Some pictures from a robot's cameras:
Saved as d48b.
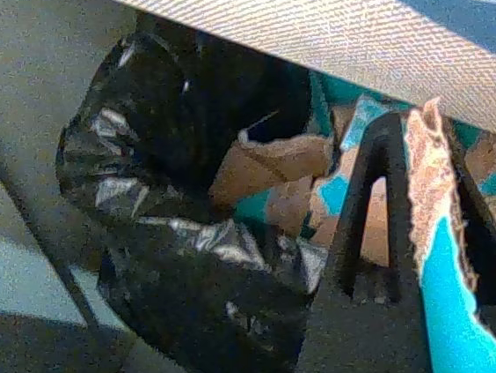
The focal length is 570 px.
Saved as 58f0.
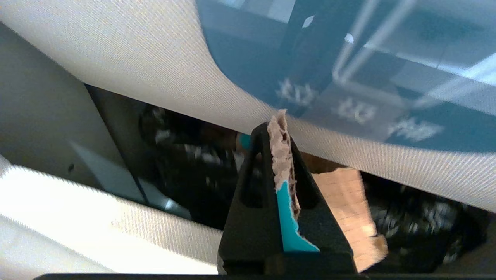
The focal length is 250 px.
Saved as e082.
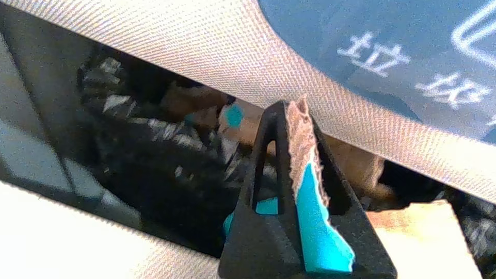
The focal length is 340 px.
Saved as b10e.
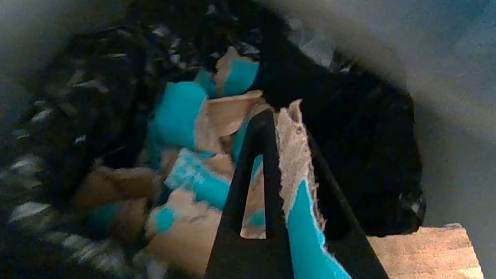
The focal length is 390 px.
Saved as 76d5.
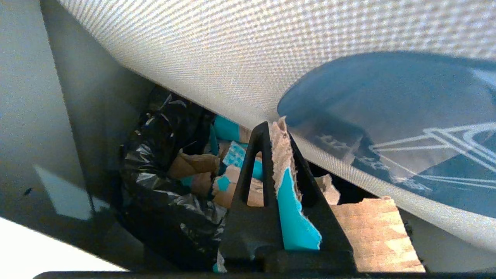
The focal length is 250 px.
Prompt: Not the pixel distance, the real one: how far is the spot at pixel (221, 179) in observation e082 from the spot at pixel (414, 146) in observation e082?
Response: About 0.120 m.

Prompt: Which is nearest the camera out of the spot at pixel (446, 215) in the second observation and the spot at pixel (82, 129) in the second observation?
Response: The spot at pixel (446, 215) in the second observation.

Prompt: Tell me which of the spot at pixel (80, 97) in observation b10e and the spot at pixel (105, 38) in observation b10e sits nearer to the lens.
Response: The spot at pixel (80, 97) in observation b10e.

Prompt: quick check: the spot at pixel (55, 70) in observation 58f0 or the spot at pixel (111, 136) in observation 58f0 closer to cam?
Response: The spot at pixel (55, 70) in observation 58f0.

